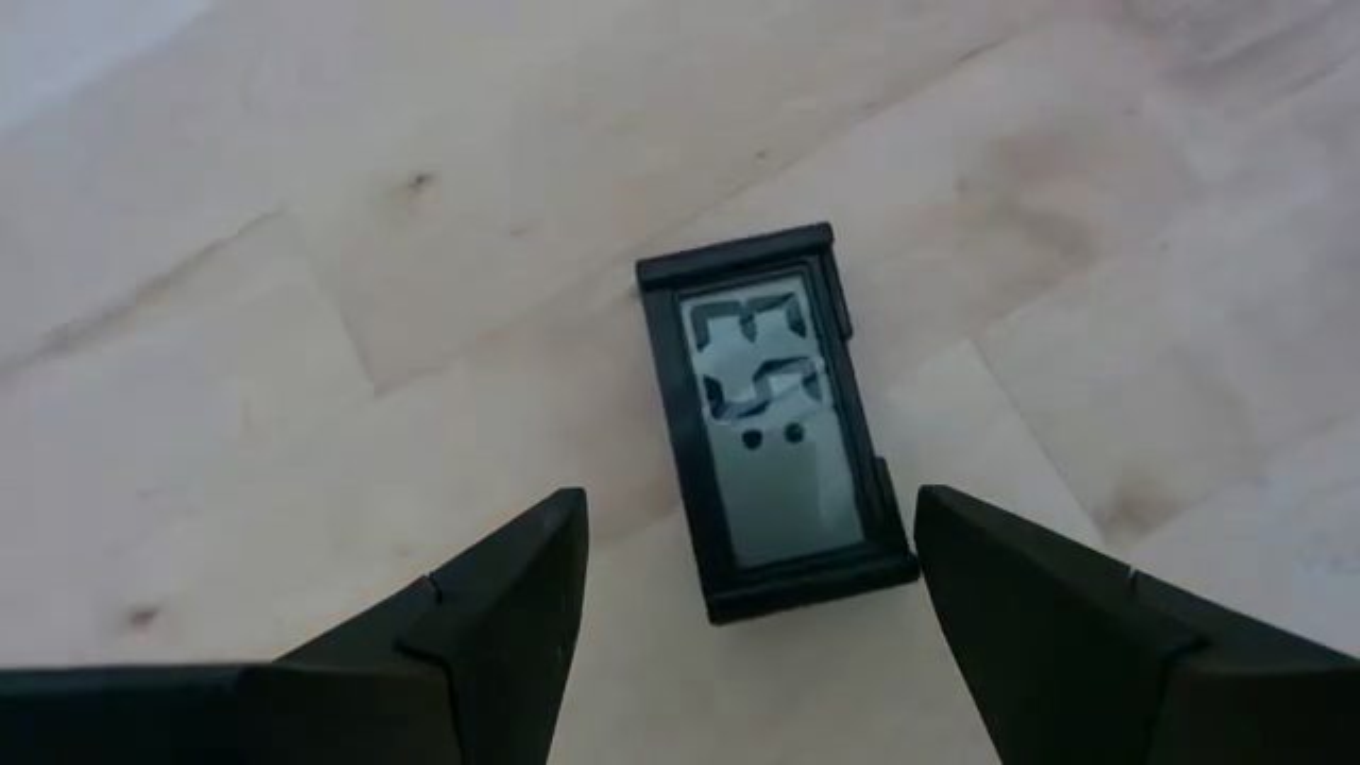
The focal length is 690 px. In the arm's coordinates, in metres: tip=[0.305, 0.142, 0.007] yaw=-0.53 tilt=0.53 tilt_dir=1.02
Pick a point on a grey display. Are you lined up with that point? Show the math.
Grey display: pixel (757, 360)
Spot straight below the gripper: (746, 509)
Offset right in the picture: about 0.001 m
Offset up in the picture: about 0.025 m
Picture right, in the arm's axes = (cos(yaw), sin(yaw)) = (cos(-0.53), sin(-0.53)) = (0.863, -0.506)
Picture up, in the arm's axes = (-sin(yaw), cos(yaw)) = (0.506, 0.863)
Move = offset right * picture right + offset up * picture up = 0.001 * (0.863, -0.506) + 0.025 * (0.506, 0.863) = (0.014, 0.021) m
Goal = tip + move = (0.305, 0.142) + (0.014, 0.021) = (0.319, 0.163) m
Length of the move = sqrt(0.014^2 + 0.021^2) = 0.025 m
Lined up (within 0.02 m)? 0.025 >= 0.02, so no
